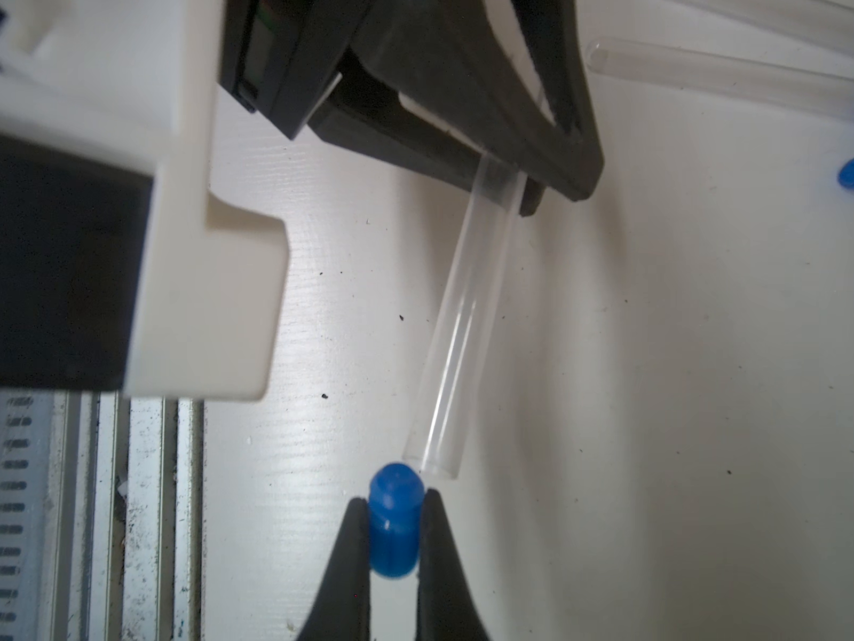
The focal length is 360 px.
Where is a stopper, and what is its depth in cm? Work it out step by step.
Location: (394, 521)
Edge pixels: (369, 518), (419, 522)
Span in the image = √((419 - 369)² + (522 - 518)²) = 50 px
Real span ≈ 1.2 cm
Depth = focal length × real span / span in the image = 360 × 1.2 / 50 = 8.6 cm
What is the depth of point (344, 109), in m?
0.10
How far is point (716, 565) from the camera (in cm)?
16.8
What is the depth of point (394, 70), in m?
0.08
